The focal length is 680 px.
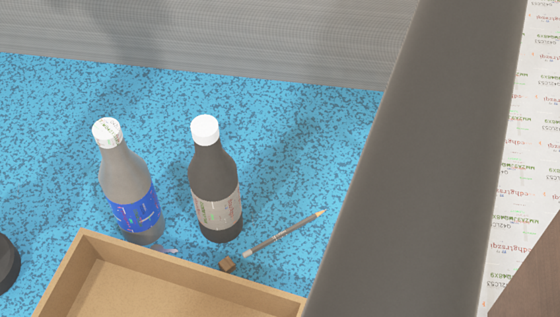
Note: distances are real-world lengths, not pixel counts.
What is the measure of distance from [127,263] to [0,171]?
0.260 meters

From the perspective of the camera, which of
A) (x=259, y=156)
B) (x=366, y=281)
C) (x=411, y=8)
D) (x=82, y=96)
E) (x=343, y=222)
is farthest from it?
(x=82, y=96)

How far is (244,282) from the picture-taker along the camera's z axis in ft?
2.655

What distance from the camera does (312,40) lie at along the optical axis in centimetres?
98.7

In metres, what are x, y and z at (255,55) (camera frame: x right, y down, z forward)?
(-0.037, -0.157, 1.031)

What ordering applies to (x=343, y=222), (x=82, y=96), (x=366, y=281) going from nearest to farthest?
(x=366, y=281)
(x=343, y=222)
(x=82, y=96)

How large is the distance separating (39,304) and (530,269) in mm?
1042

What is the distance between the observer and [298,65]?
40.79 inches

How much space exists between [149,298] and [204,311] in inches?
2.90

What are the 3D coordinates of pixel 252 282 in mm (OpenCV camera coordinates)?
(-33, 148, 809)

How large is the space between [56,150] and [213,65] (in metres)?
0.270

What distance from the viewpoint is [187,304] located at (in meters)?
0.870

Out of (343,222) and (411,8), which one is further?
(411,8)

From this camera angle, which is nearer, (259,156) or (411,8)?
(411,8)

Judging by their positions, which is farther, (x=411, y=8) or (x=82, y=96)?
(x=82, y=96)

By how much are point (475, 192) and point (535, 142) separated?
1932 mm

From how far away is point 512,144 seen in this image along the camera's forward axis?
81.12 inches

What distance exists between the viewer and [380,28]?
0.948 m

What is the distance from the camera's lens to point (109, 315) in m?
0.864

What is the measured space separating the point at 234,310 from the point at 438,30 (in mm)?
605

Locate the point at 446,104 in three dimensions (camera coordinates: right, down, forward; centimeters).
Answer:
(7.1, -2.3, 29.2)

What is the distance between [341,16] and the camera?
939mm

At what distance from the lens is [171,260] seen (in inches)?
32.52
